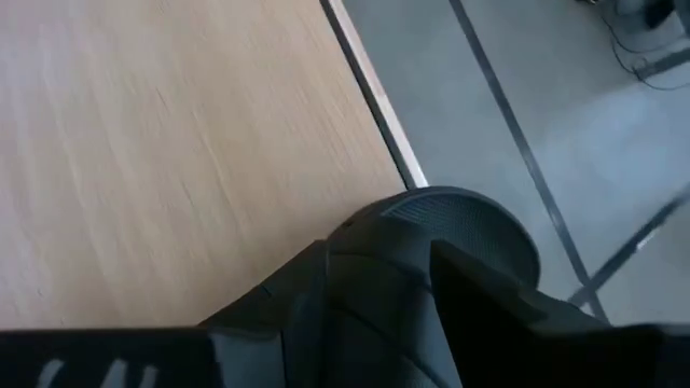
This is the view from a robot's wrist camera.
The surface at (136, 165) or the surface at (520, 288): which one is nearer the camera?
Answer:
the surface at (520, 288)
what is distance of the surface at (380, 58) to the camera
Round it.
Answer:
approximately 1.42 m
Q: distance between the surface at (520, 288) and the black slide at (442, 220)? Round it.
Answer:
approximately 0.07 m
Guess how far the black slide at (442, 220) is from the lens. Round it.
Answer:
approximately 0.15 m
